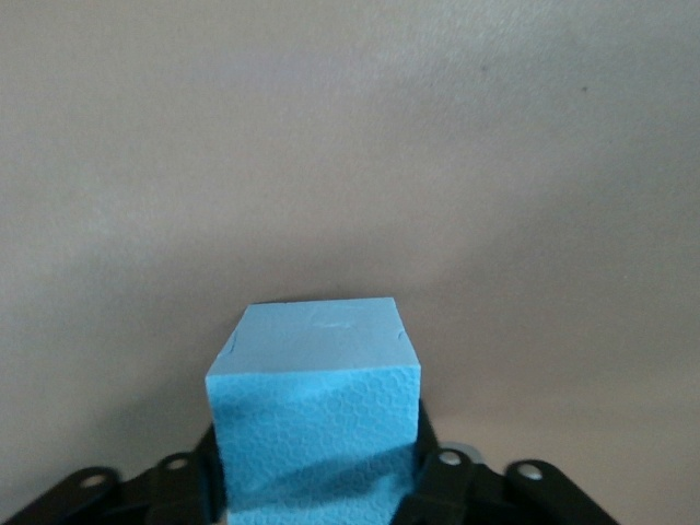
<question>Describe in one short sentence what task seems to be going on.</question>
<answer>The gripper seems to be picking up or placing a blue block.</answer>
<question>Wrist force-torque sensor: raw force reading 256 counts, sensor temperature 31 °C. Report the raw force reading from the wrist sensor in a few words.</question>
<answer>256 counts</answer>
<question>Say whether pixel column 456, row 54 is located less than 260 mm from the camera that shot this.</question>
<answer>Yes</answer>
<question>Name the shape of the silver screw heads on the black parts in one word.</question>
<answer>Round</answer>
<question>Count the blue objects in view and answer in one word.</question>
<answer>One</answer>
